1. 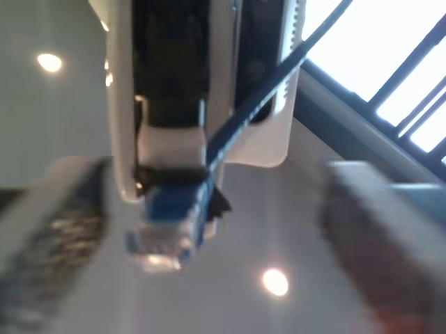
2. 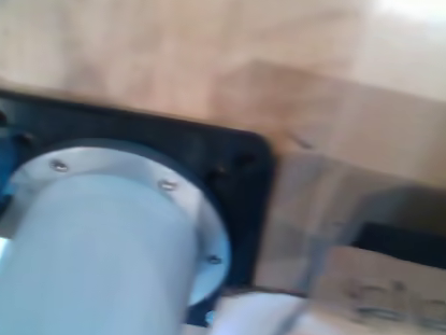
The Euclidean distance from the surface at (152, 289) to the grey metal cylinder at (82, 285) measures 0.03 m.
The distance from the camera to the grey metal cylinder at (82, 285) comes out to 0.26 m.
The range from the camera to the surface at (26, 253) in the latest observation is 0.28 m.
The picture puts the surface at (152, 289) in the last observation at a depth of 0.28 m.
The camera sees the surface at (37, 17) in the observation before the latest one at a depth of 1.89 m.
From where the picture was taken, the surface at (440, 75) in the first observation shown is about 1.83 m away.
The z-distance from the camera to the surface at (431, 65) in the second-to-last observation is 1.83 m.
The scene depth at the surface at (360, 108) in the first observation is 1.97 m.
